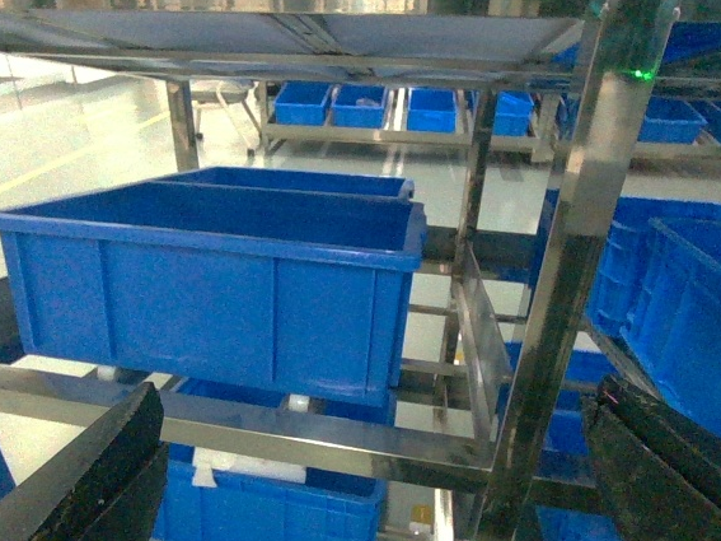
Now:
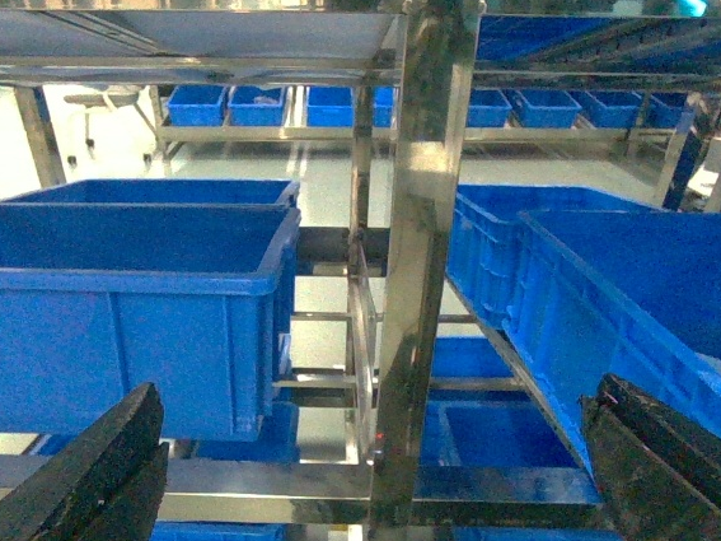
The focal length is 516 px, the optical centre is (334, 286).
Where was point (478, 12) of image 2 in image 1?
[671, 19]
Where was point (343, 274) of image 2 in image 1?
[446, 273]
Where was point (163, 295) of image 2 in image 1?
[320, 265]
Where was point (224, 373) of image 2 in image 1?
[363, 340]
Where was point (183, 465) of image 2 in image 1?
[318, 419]
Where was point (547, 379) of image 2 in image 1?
[671, 387]
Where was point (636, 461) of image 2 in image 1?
on the gripper
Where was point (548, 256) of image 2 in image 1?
[682, 263]
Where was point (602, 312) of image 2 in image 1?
out of view
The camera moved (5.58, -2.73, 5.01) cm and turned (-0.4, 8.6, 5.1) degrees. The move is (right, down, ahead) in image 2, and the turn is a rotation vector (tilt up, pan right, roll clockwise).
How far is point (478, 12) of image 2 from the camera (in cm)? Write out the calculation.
Same point in image 1: (671, 19)
Lens distortion: small
Corrected for the turn = (671, 19) rotated by (0.4, -8.6, -5.1) degrees = (548, 12)
Disparity in x = 548 − 478 = 70 px
Pixels from centre = 548 − 334 = 214 px
Depth = (focal length × move right − pixels from centre × move ahead) / disparity = (516 × 5.58 − 214 × 5.01) / 70 = (2879.28 − 1072.14) / 70 = 1807.14 / 70 = 25.8 cm
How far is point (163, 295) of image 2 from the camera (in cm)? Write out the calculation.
Same point in image 1: (320, 265)
Lens distortion: small
Corrected for the turn = (320, 265) rotated by (0.4, -8.6, -5.1) degrees = (240, 266)
Disparity in x = 240 − 163 = 77 px
Pixels from centre = 240 − 334 = -94 px
Depth = (focal length × move right − pixels from centre × move ahead) / disparity = (516 × 5.58 − (-94) × 5.01) / 77 = (2879.28 − (-470.94)) / 77 = 3350.22 / 77 = 43.5 cm
